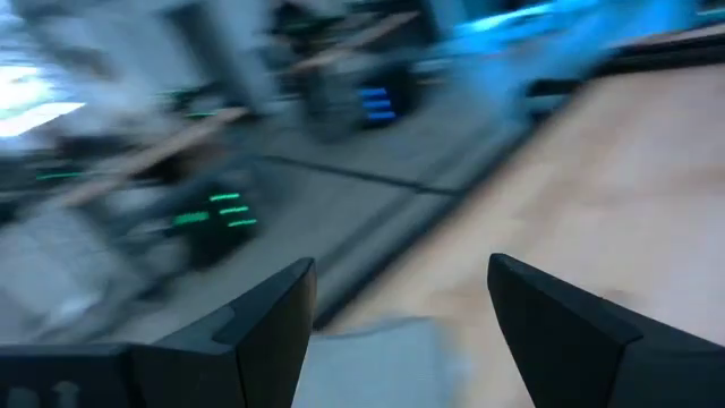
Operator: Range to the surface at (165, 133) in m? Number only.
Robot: 2.62
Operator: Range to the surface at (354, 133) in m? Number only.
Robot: 3.62
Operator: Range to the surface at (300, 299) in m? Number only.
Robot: 0.09
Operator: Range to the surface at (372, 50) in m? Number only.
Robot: 3.47
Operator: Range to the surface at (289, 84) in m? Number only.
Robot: 3.39
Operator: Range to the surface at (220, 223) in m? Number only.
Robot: 2.48
